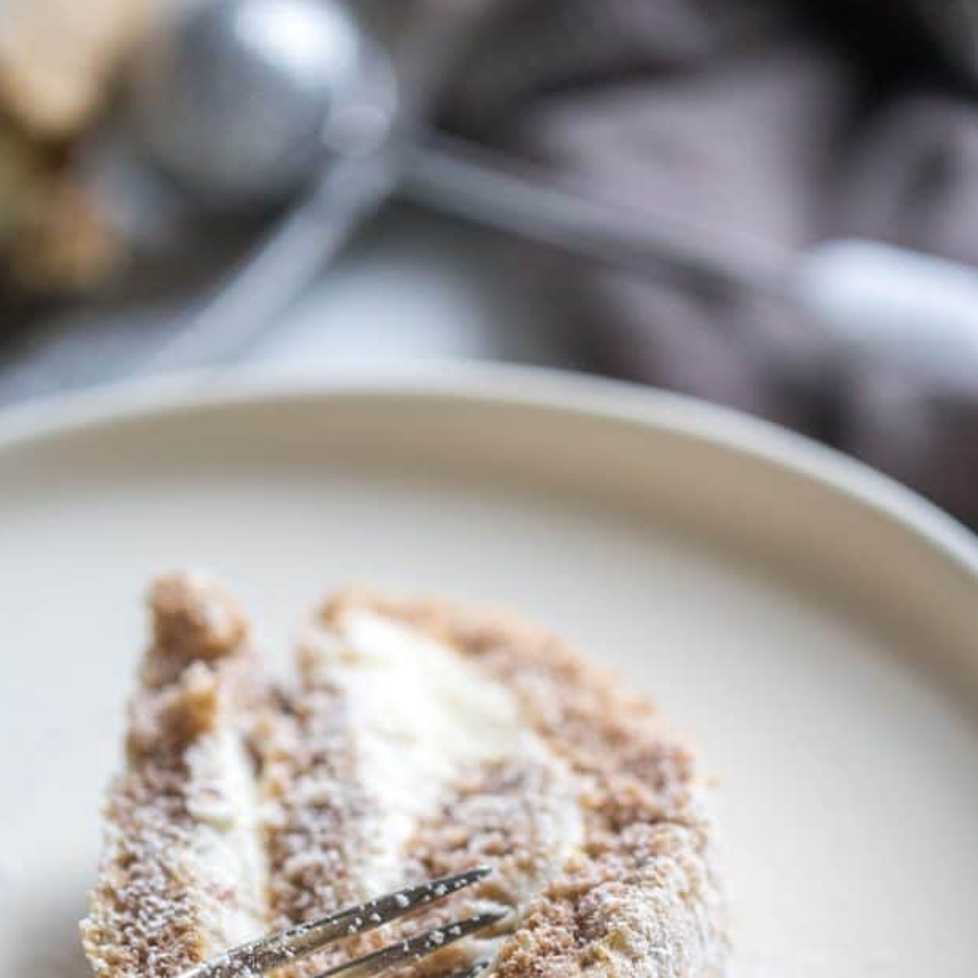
Q1. Quick one: depth of pixel (843, 592)?
A1. Approximately 0.458 m

Q2. How far away does the fork tine located at (346, 923) sit from the point where this was shot?
A2. Approximately 0.362 m

Q3. Straight-line distance, the fork tine located at (346, 923) to the cake slice located at (389, 816)?
A3. Approximately 0.032 m

Q4. Give me the depth of pixel (202, 475).
A4. Approximately 0.496 m

Q5. Work out how far pixel (202, 475) is from pixel (851, 767).
A5. Approximately 0.134 m

Q6. Which is closer: pixel (432, 935), pixel (851, 767)?
A6. Pixel (432, 935)

Q7. the depth at the cake slice located at (389, 816)?
A7. Approximately 0.391 m

